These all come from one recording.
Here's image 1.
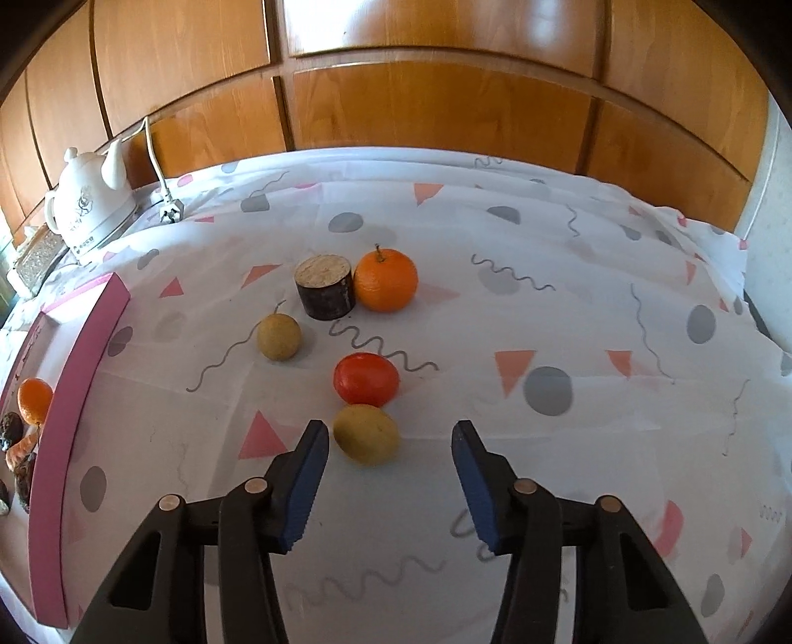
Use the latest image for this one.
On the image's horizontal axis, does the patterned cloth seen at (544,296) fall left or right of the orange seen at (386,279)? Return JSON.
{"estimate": "right"}
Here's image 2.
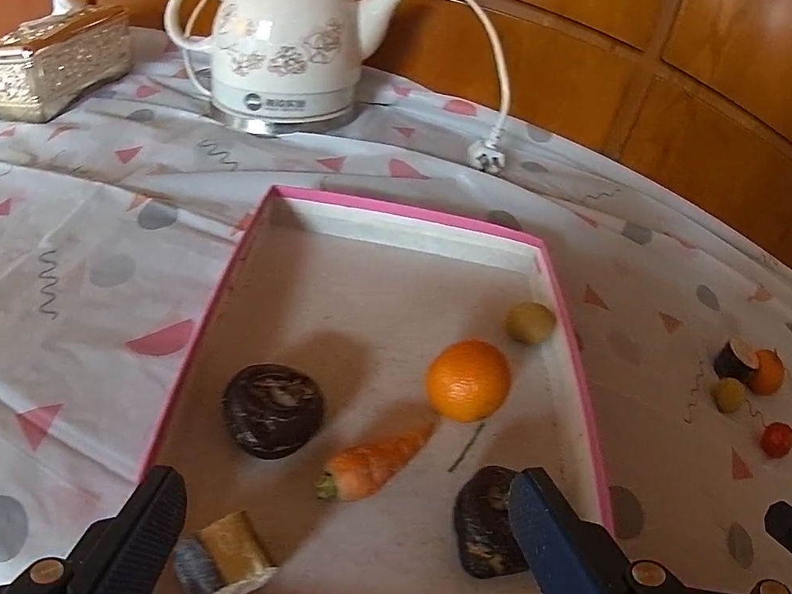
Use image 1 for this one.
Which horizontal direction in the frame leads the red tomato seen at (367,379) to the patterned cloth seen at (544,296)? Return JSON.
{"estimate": "right"}
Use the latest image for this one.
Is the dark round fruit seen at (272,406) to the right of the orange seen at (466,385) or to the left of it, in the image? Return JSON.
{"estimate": "left"}
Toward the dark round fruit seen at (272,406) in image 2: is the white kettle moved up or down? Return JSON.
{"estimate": "down"}
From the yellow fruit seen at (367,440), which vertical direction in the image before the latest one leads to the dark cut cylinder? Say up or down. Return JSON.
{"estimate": "up"}
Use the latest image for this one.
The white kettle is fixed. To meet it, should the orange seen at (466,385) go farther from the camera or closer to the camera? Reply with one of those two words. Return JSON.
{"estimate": "farther"}
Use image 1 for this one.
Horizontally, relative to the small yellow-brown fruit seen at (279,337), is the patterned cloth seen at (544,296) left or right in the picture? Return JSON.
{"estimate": "right"}
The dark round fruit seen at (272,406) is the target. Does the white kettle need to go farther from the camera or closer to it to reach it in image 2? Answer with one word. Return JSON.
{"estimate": "closer"}
